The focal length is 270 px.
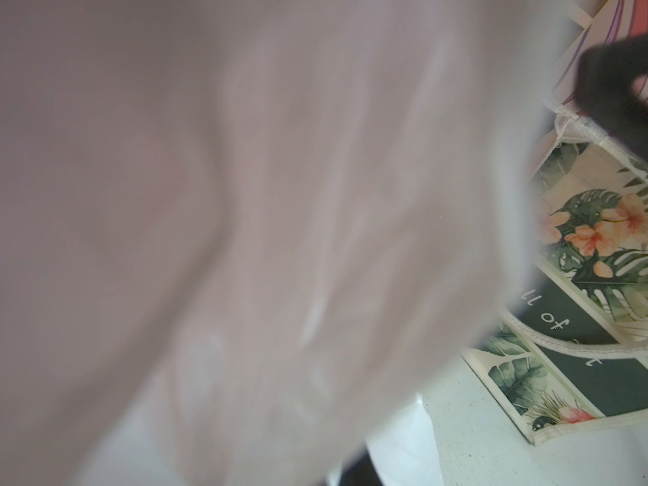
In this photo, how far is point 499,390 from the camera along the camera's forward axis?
0.349m

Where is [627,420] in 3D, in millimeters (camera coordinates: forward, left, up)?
(260, -294, -161)

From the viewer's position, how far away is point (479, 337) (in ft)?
1.148

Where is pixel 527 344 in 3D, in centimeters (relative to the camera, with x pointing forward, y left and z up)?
(30.6, -23.2, -10.8)

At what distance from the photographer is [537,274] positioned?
28.4 cm

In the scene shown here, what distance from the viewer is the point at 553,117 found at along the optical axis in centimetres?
24.1

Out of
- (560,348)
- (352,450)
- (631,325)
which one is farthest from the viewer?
(560,348)

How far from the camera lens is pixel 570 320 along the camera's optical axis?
273 mm

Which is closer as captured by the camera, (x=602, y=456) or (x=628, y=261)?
(x=628, y=261)

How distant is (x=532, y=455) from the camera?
32.0 cm

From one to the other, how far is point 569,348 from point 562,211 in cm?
12.8

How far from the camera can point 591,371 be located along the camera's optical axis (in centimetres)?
26.9

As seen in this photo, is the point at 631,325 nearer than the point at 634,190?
No

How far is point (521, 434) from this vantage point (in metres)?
0.330

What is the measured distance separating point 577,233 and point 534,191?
5.2cm

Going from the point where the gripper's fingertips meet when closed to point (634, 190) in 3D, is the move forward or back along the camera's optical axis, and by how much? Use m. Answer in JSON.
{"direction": "forward", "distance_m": 0.122}

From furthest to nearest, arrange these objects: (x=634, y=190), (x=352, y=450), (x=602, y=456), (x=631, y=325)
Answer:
1. (x=602, y=456)
2. (x=631, y=325)
3. (x=634, y=190)
4. (x=352, y=450)

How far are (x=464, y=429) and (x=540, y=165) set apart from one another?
0.280 m

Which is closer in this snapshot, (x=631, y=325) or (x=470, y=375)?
(x=631, y=325)

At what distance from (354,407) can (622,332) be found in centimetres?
25.8

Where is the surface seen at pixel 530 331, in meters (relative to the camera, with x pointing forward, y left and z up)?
(0.297, -0.228, -0.091)

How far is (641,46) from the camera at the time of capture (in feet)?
0.255

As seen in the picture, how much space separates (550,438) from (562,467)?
3.8cm

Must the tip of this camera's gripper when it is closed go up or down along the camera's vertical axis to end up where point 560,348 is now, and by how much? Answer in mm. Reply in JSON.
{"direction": "down", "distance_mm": 50}

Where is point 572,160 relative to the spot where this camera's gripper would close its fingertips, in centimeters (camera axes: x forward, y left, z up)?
(14.6, -22.4, 11.9)

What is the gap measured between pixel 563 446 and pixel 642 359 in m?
0.173

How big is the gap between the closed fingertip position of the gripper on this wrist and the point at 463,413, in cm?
31.6
